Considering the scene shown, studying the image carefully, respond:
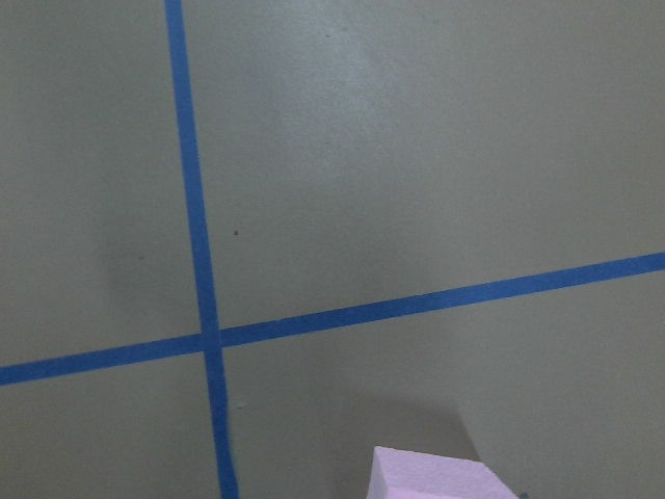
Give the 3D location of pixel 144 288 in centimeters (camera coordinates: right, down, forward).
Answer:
(-10.4, 2.3, 26.7)

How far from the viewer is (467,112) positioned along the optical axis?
28.3cm

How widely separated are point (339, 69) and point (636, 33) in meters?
0.184

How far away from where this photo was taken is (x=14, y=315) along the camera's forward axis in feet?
0.863

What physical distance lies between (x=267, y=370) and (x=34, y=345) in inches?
5.04

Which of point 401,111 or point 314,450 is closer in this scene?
point 314,450

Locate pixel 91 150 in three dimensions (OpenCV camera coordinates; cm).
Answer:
(-13.8, -5.6, 27.5)

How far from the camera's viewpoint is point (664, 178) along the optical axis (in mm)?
282

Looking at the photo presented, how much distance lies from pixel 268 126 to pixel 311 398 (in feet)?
0.512

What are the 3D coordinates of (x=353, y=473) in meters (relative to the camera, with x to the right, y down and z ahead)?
(0.011, 0.122, 0.258)

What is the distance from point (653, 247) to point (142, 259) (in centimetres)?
29.2

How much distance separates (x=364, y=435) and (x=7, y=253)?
0.222m

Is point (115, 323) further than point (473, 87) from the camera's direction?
No

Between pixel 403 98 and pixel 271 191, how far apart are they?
0.096 metres

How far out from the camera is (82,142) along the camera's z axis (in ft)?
0.903

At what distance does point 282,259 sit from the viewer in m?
0.270

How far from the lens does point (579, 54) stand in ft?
0.948

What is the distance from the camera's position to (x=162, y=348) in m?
0.263

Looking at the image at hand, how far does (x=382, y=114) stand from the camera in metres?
0.281

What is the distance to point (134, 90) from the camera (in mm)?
279

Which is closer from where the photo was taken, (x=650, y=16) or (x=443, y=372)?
(x=443, y=372)
